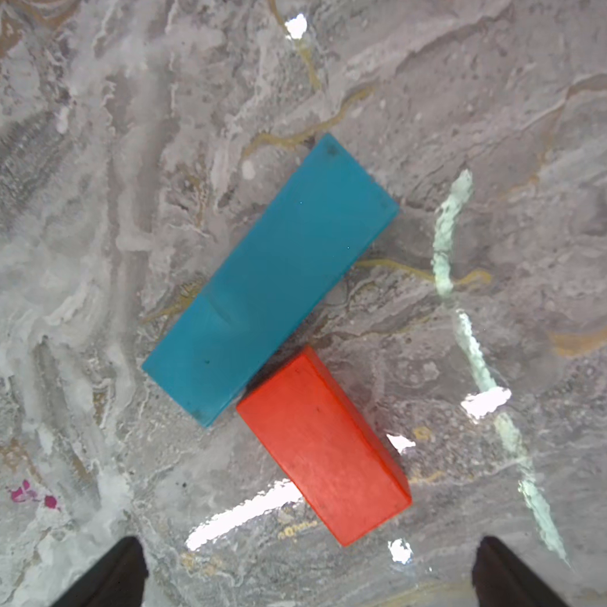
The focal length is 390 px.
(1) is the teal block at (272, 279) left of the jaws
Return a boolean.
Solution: true
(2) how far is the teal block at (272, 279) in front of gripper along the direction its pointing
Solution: 5.0 centimetres
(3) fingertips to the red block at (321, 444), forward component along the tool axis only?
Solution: 3.7 centimetres
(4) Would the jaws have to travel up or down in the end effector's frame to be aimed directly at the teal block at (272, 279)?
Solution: up
